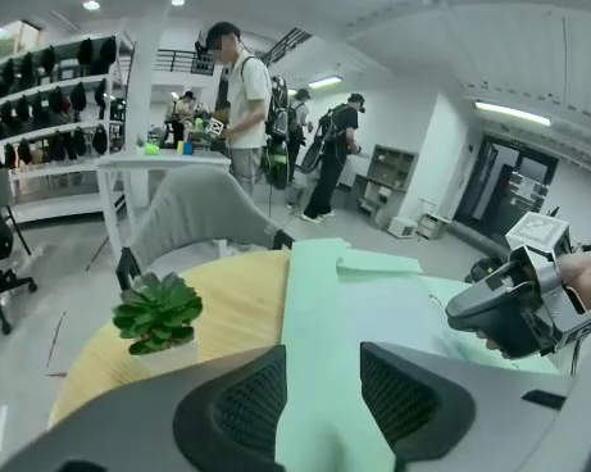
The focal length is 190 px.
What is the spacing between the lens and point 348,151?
232.1cm

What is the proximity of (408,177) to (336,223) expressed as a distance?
1.45m

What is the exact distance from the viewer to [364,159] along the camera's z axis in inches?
138.53

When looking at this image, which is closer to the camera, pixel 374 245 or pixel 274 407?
pixel 274 407

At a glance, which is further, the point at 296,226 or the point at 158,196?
the point at 296,226

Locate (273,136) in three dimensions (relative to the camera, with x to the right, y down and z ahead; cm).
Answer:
(-15.9, -68.9, 128.8)

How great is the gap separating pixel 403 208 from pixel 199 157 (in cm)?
305.3

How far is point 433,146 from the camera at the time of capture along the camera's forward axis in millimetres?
2679

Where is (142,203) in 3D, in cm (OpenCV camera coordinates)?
(-187.7, -43.0, 210.6)

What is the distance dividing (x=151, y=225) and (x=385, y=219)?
3.10 meters

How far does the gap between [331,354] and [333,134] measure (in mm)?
2478

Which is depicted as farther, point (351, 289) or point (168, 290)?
point (351, 289)

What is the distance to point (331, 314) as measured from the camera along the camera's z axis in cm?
19.9

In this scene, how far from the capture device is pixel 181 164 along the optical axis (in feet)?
3.28

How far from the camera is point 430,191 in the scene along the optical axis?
10.387ft

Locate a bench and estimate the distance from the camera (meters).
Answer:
(162,155), 1.039 meters

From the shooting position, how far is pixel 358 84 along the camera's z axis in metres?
3.39

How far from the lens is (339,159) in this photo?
234.9cm
